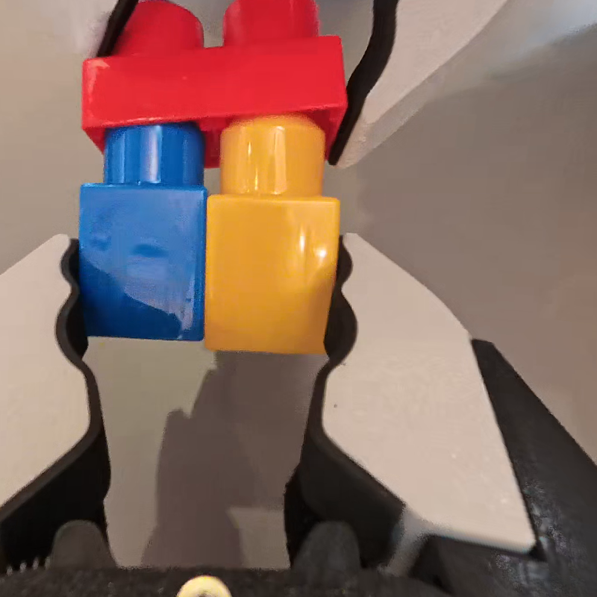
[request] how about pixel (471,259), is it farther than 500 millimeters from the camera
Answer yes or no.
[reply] no
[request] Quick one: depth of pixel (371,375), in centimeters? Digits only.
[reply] 8.5
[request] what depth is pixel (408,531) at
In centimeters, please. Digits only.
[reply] 6.7
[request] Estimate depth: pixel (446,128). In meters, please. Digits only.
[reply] 0.258
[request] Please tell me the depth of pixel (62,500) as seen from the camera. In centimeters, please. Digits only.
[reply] 6.5
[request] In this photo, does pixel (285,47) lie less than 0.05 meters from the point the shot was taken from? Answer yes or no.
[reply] no
